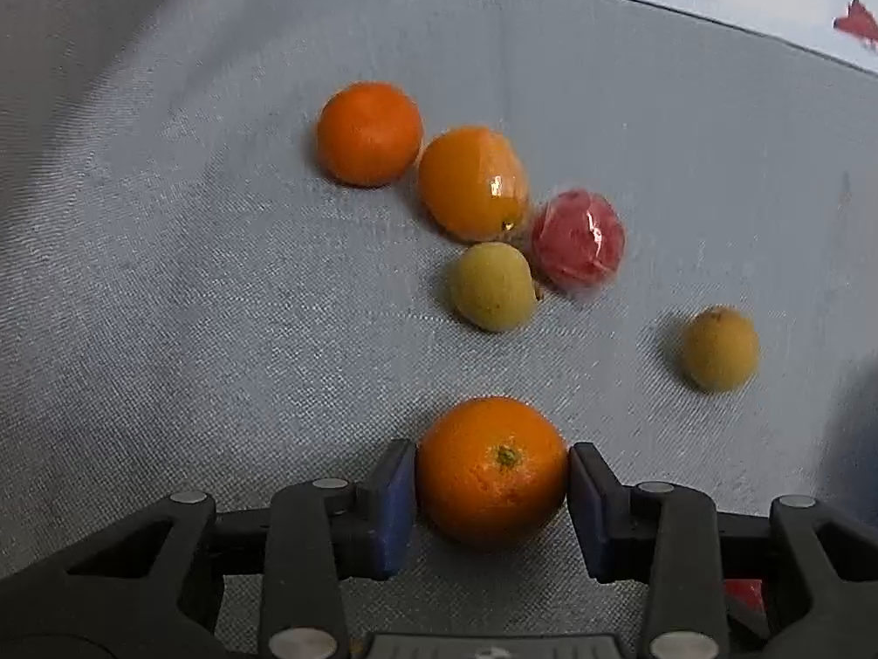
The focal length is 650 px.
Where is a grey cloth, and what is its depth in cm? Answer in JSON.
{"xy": [81, 242], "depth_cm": 17.5}
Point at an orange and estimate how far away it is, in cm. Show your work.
Location: (491, 470)
Opposite edges: (491, 397), (491, 548)
Size in pixels = 548 − 397 = 151 px
True size ≈ 3.5 cm
Depth = focal length × true size / size in pixels = 650 × 3.5 / 151 = 15.1 cm
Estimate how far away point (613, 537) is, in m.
0.100
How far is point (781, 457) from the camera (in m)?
0.201
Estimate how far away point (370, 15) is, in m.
0.294
